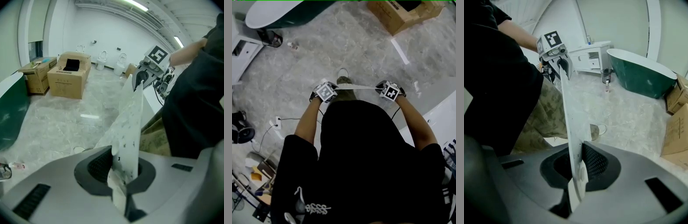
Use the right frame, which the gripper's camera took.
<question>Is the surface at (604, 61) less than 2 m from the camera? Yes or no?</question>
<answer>Yes</answer>
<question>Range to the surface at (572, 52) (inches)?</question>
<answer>Estimated at 56.4 in.</answer>
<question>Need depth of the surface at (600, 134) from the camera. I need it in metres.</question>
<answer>Roughly 0.858 m from the viewpoint.</answer>
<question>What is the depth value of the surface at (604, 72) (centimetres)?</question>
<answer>Close to 135.9 cm.</answer>
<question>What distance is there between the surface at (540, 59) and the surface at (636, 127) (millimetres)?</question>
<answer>I get 1198 mm.</answer>
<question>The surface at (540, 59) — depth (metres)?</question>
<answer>0.226 m from the camera.</answer>
